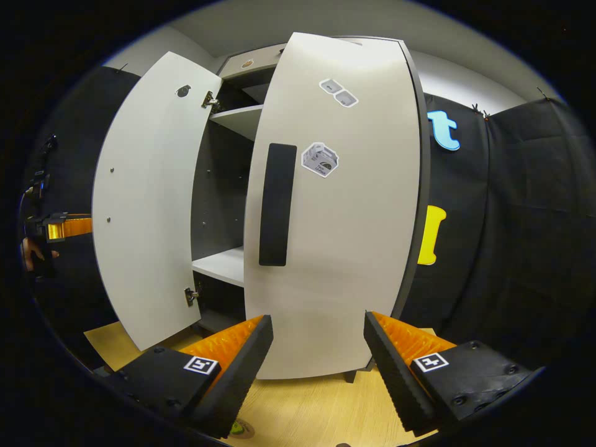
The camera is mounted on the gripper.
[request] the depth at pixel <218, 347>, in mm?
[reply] 89 mm.
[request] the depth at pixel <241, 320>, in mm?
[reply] 525 mm.
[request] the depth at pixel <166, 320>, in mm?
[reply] 364 mm.
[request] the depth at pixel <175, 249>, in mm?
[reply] 410 mm.
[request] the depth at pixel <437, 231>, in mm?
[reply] 733 mm.
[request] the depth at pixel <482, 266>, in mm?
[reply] 611 mm.
